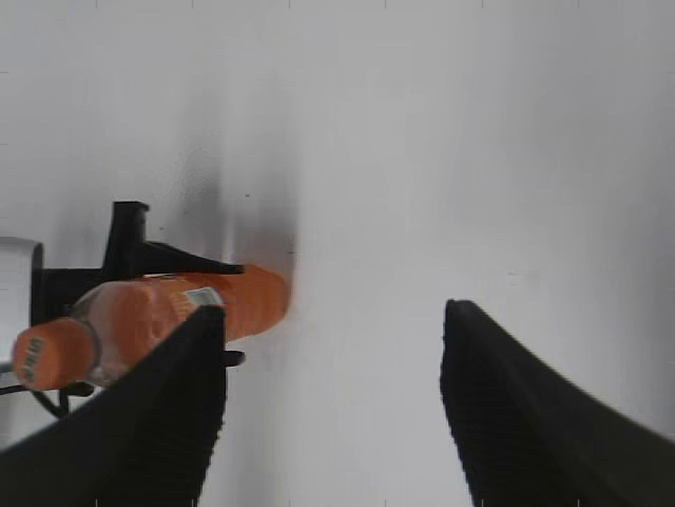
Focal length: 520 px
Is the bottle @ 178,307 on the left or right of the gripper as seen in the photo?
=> That's left.
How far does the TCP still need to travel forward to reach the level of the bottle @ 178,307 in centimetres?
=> I'd say 15.2 cm.
